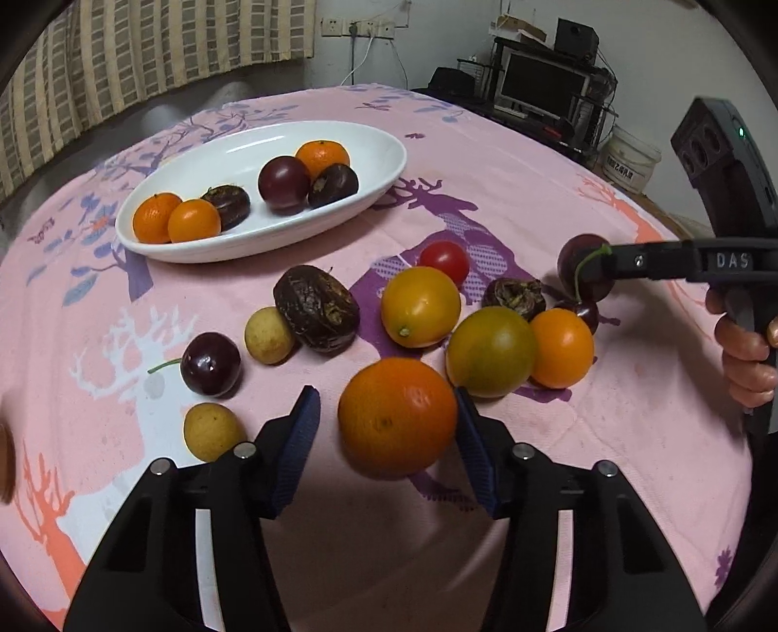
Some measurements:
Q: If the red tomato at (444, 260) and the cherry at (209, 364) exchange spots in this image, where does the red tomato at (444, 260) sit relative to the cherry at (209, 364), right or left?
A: left
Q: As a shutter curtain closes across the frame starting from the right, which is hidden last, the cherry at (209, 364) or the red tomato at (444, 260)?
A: the cherry
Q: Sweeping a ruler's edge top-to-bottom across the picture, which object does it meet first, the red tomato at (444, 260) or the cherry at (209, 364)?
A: the red tomato
